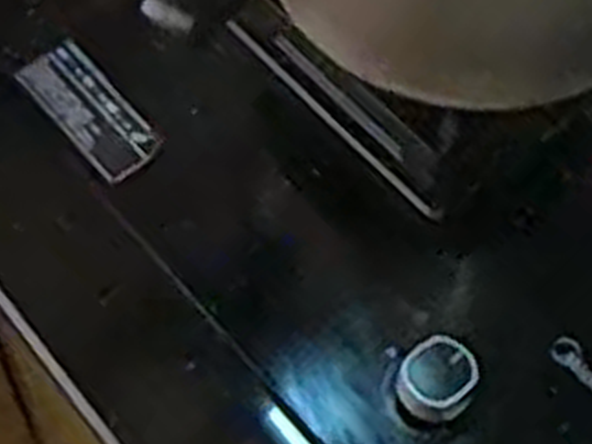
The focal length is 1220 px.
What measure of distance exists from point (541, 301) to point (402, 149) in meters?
0.116

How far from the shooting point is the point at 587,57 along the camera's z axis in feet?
2.196

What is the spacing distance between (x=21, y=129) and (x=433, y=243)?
25.9cm

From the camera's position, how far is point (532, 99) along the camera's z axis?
0.679 metres

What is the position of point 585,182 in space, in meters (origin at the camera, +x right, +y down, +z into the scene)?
(0.160, -0.022, 0.688)

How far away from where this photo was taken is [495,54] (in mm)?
664

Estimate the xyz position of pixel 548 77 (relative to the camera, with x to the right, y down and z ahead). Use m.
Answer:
(0.137, -0.078, 0.673)

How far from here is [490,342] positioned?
697 millimetres

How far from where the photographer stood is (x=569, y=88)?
0.677 m

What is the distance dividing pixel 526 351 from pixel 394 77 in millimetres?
172

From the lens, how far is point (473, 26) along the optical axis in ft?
2.146

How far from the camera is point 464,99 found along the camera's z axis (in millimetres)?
676

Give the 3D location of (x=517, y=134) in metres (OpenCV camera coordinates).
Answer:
(0.122, -0.048, 0.686)

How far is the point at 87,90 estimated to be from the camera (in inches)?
29.61

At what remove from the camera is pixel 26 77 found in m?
0.738
